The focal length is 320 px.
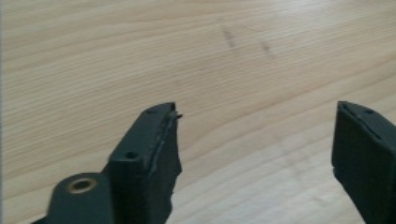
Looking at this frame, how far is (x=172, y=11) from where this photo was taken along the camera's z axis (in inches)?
9.27

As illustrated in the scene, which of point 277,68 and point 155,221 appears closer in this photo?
point 155,221

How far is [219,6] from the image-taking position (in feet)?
0.77

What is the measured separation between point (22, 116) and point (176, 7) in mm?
125

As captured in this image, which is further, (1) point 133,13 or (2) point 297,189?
(1) point 133,13

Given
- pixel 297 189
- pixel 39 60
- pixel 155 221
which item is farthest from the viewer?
pixel 39 60

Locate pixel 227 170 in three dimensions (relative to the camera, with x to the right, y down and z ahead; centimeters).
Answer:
(1.6, 3.1, 16.8)

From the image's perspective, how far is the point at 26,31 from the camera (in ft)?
0.78

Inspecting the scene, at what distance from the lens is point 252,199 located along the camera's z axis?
158 millimetres

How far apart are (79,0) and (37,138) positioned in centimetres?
11.8

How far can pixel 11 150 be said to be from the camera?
18.6cm

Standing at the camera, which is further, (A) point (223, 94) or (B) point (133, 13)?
(B) point (133, 13)

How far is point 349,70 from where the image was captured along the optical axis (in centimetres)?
19.3

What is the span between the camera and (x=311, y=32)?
21.3 cm

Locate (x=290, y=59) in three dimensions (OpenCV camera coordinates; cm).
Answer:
(6.0, -3.4, 20.3)

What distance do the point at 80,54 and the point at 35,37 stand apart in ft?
0.13

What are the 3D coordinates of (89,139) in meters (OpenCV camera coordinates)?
(-0.061, 0.016, 0.185)

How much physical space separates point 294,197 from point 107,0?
196 mm

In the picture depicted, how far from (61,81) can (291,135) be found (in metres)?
0.15

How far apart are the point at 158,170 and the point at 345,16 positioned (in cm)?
19.9

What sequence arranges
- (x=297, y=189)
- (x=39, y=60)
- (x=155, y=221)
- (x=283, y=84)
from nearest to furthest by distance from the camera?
(x=155, y=221), (x=297, y=189), (x=283, y=84), (x=39, y=60)

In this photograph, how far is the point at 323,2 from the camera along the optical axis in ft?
0.75

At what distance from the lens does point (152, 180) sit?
7.5 cm
